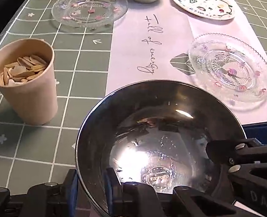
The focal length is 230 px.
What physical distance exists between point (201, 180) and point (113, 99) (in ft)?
0.303

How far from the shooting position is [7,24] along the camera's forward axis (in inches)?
15.49

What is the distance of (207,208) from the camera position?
8.1 cm

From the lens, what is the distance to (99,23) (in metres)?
0.391

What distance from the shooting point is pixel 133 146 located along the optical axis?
17.5cm

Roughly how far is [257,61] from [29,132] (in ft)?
1.243

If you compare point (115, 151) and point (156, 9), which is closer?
point (115, 151)

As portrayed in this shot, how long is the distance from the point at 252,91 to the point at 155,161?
23.0 centimetres

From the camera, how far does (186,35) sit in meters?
0.386

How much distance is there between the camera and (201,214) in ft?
0.240

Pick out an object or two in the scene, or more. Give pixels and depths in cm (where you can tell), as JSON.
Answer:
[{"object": "steel bowl", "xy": [158, 147], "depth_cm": 17.9}, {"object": "glass plate", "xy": [232, 70]}, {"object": "paper cup", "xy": [24, 80]}]

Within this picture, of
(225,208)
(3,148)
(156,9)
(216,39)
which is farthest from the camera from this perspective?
(156,9)

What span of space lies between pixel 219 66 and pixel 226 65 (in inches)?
0.58

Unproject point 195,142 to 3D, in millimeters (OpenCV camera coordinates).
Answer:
(51, 27, 184)

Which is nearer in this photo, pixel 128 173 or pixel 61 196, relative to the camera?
pixel 61 196

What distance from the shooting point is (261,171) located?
3.66 inches

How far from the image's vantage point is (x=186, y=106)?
19.1 cm

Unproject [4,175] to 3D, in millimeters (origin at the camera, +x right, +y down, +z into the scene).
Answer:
(-143, 76, 223)
